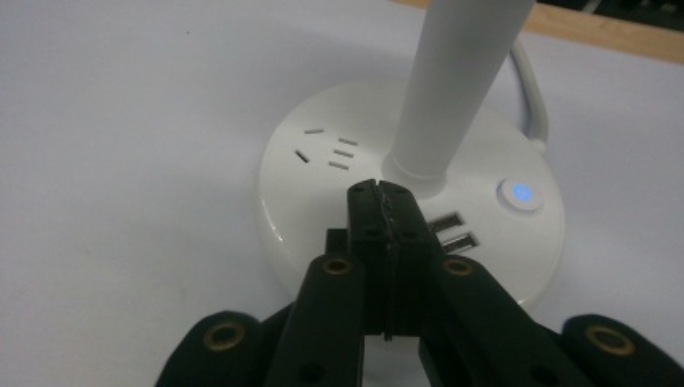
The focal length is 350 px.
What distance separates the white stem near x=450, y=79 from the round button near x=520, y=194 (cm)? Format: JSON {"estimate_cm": 6.8}
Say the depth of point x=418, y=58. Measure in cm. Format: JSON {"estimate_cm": 8.3}
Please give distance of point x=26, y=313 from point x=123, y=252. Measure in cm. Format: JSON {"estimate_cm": 3.4}
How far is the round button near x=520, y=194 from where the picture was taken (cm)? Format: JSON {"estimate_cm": 12.9}
